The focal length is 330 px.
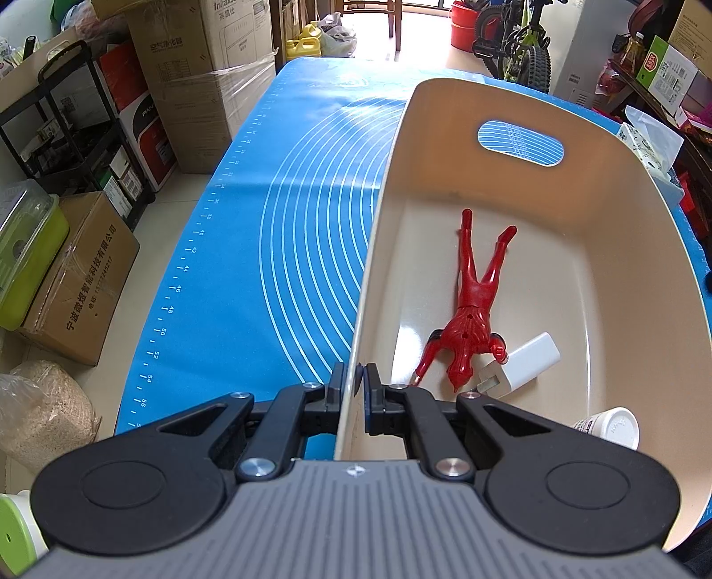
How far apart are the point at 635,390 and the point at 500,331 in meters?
0.118

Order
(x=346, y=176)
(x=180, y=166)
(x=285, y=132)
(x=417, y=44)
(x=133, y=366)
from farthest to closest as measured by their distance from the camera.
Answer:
1. (x=417, y=44)
2. (x=180, y=166)
3. (x=285, y=132)
4. (x=346, y=176)
5. (x=133, y=366)

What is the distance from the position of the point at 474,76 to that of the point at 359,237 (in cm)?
41.1

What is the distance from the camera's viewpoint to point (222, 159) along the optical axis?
0.327 m

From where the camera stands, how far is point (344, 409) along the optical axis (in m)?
0.091

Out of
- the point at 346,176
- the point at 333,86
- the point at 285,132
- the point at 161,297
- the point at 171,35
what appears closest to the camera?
the point at 161,297

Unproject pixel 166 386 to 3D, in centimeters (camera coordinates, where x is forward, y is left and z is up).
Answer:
(20.7, 13.9, -6.8)

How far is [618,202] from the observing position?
21.2cm

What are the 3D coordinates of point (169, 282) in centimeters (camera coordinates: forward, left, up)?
(25.0, 16.0, 0.9)

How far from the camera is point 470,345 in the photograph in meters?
0.201

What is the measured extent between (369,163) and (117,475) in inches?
12.97

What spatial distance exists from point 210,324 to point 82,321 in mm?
643

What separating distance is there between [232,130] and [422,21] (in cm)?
208.9

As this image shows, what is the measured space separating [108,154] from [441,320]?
95.3 cm

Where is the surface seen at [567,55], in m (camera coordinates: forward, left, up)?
(0.907, -0.870, 0.983)

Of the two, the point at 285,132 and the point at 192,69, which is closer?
the point at 285,132

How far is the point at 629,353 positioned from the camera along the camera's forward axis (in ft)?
0.596

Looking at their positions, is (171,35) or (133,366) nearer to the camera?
(133,366)

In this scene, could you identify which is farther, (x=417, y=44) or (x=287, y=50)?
(x=417, y=44)

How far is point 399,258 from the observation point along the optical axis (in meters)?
0.255

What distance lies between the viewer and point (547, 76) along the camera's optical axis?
493mm

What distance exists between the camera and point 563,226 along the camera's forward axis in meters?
0.278

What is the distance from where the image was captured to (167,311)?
0.237 m
